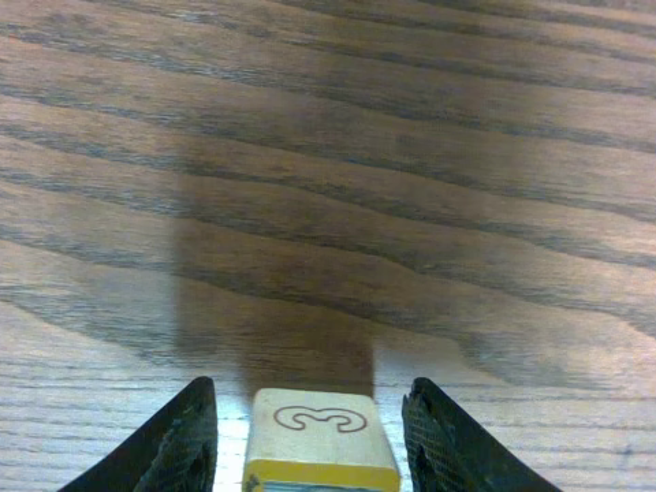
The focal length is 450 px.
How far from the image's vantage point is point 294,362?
0.109 metres

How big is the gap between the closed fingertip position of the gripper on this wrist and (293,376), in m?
0.015

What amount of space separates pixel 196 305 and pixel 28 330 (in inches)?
1.62

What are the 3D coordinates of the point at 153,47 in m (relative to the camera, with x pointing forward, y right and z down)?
(0.098, -0.039, -0.045)

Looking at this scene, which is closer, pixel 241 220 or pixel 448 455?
pixel 448 455

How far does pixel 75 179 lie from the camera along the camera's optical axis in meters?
0.100

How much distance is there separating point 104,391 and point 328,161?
78mm

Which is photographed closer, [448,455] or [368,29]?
[448,455]

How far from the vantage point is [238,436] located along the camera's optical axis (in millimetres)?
111

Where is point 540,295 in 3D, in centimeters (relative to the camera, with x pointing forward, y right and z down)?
(11.3, 5.3, 1.2)

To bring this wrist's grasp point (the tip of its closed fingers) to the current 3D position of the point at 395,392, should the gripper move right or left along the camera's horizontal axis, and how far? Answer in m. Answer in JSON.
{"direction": "right", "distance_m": 0.022}

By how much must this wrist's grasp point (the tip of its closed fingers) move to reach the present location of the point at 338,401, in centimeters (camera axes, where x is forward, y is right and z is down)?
(0.3, 0.7, 0.0)

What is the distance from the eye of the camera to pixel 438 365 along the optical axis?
0.113m

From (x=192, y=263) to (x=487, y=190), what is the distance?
0.073 m

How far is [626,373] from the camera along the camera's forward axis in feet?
0.384

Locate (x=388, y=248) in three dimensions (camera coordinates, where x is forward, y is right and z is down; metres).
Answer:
(0.108, 0.014, 0.001)

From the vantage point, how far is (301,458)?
77 mm

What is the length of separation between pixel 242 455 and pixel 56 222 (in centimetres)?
7.3

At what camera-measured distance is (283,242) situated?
10.6 cm

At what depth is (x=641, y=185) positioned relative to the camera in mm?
111

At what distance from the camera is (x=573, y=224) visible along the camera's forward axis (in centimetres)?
11.1

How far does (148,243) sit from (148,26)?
4.9 centimetres

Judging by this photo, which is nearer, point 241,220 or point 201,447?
point 201,447

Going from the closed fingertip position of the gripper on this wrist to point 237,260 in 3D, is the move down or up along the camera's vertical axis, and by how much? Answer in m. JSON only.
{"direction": "up", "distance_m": 0.030}

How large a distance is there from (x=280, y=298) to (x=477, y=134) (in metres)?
0.061
